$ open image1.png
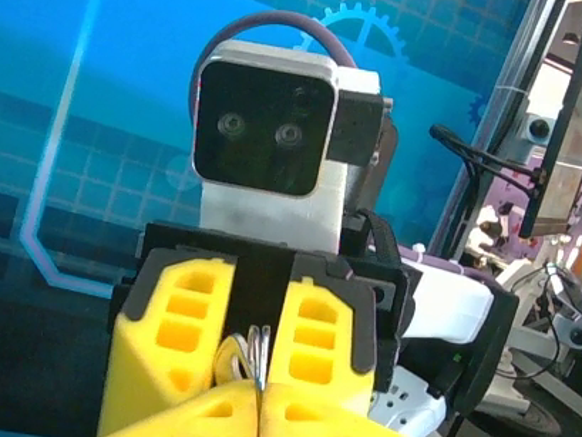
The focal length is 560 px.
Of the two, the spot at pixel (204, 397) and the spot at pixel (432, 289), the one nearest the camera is the spot at pixel (204, 397).
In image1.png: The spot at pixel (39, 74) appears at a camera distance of 582mm.
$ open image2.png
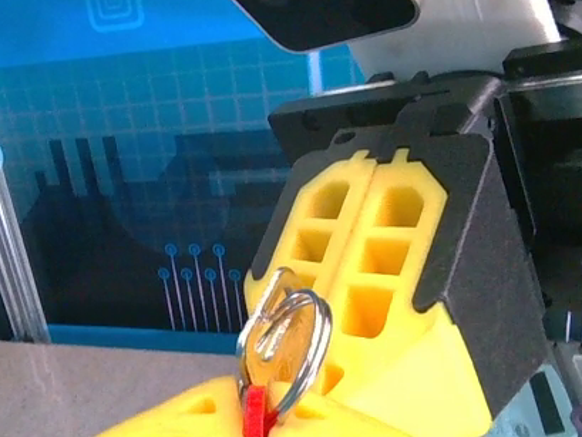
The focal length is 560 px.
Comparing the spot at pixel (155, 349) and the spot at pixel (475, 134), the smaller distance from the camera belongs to the spot at pixel (475, 134).
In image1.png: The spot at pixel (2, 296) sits 637mm from the camera.
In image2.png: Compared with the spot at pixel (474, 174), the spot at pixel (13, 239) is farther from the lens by 712mm.
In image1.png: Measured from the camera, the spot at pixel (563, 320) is 778mm away.
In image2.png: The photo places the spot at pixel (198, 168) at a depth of 731mm.
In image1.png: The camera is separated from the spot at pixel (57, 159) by 613mm.
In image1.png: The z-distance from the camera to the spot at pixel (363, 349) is 142mm.
